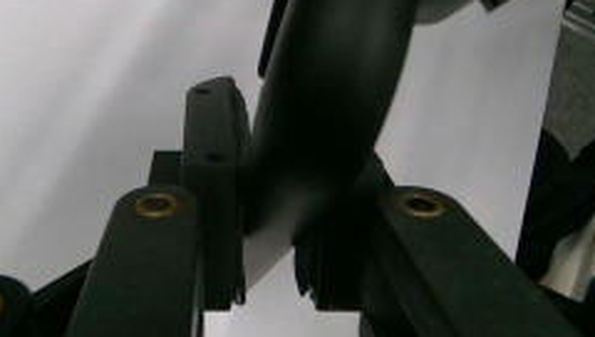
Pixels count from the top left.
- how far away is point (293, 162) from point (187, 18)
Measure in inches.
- 8.4 inches.
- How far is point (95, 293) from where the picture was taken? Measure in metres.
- 0.060 metres.
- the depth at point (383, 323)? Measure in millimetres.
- 83 millimetres.
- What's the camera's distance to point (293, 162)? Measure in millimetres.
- 69 millimetres.
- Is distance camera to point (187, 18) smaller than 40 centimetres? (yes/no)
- Yes.
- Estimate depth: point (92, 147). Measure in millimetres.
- 228 millimetres.
